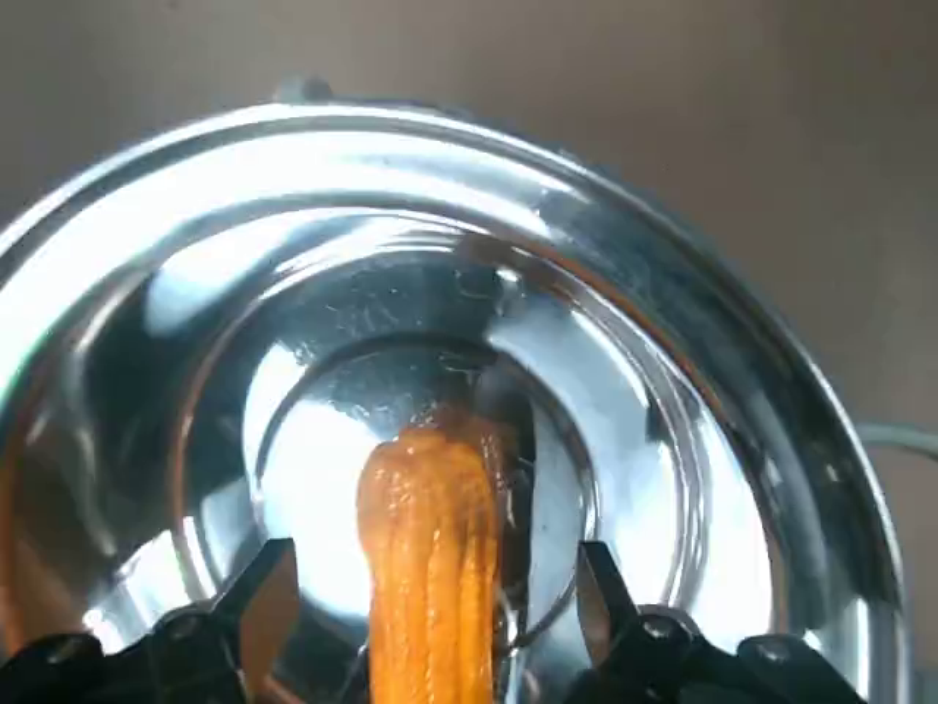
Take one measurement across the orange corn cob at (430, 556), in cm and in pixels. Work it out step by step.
True span ~ 4.4 cm
Endpoints: (364, 556), (500, 556)
Apparent span = 500 - 364 = 136 px
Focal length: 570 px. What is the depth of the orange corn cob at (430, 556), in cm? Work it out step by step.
Distance = focal length * true span / apparent span = 570 * 4.4 / 136 = 18.4 cm
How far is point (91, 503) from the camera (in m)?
0.189
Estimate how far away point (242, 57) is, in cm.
25.4
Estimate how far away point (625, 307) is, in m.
0.123
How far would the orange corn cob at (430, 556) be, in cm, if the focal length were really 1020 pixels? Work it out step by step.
Distance = focal length * true span / apparent span = 1020 * 4.4 / 136 = 33.0 cm
